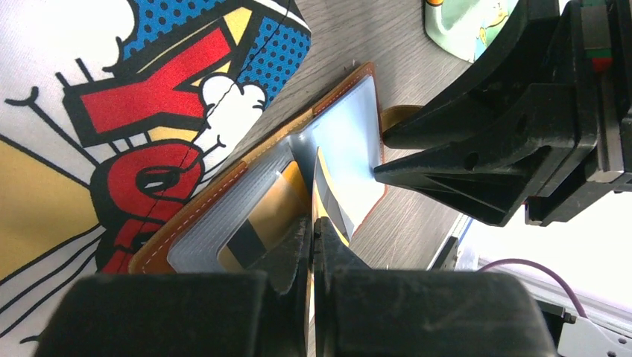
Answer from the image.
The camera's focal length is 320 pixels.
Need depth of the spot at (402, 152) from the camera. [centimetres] 25.9 centimetres
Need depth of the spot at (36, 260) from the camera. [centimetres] 8.4 centimetres
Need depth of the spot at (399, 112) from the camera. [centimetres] 21.8 centimetres
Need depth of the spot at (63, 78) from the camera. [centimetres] 7.7 centimetres
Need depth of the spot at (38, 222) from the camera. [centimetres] 8.2 centimetres
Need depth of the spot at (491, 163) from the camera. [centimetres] 13.0 centimetres
